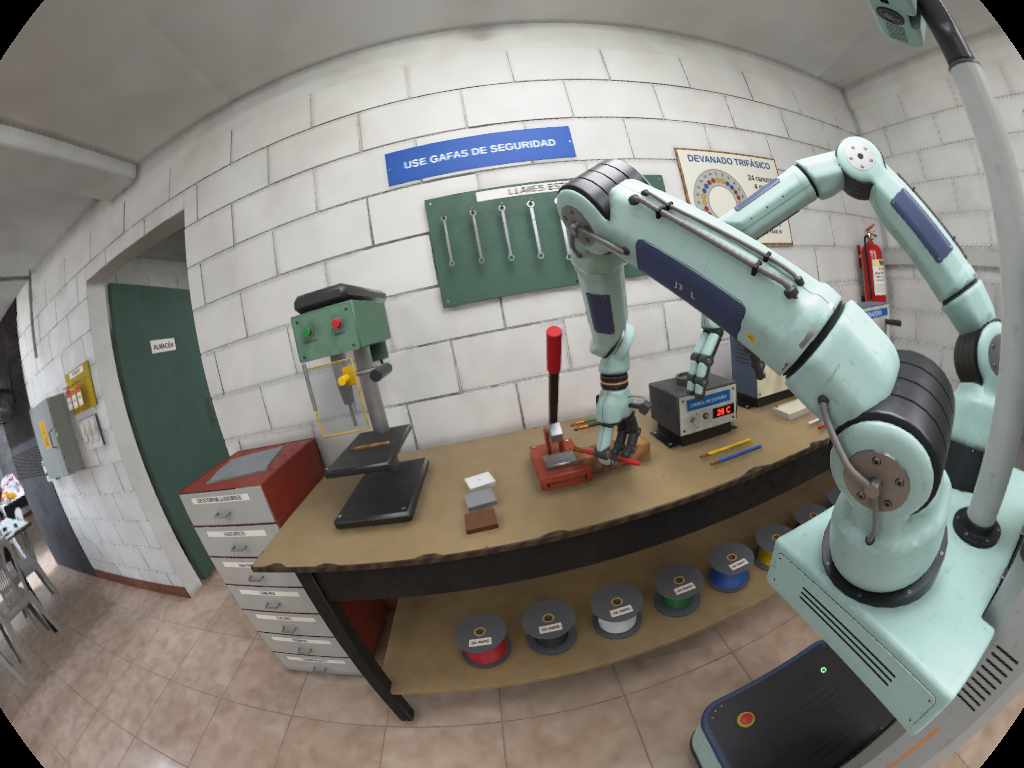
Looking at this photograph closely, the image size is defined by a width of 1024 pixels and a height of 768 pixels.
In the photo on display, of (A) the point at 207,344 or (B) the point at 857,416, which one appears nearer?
(B) the point at 857,416

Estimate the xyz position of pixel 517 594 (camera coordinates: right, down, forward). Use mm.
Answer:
(21, 803, 1235)

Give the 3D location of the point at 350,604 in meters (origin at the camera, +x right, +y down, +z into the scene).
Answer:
(-0.641, 0.875, 1.168)

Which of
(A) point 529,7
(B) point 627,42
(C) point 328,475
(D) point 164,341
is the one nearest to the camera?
(C) point 328,475

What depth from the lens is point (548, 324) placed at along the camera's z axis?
1.293m

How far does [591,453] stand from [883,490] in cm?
67.7

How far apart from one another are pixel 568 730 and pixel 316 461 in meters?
1.324

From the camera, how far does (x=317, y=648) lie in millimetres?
1018

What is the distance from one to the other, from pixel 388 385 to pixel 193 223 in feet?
3.961

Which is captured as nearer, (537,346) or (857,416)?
(857,416)

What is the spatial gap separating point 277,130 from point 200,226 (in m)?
0.527

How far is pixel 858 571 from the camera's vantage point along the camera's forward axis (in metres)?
0.207

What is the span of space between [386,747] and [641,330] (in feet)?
5.896

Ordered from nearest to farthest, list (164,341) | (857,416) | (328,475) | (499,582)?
(857,416), (499,582), (328,475), (164,341)

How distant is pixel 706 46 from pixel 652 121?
28.72 inches

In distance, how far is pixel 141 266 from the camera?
189.7 centimetres

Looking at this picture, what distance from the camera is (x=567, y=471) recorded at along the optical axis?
2.863ft

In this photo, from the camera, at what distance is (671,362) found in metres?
1.362

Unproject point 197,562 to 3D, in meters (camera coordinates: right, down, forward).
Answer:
(-2.111, 1.198, 1.592)

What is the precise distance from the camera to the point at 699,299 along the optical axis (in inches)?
11.96

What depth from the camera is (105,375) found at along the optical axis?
45.63 inches

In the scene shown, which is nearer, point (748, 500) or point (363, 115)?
point (748, 500)

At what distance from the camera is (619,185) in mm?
347
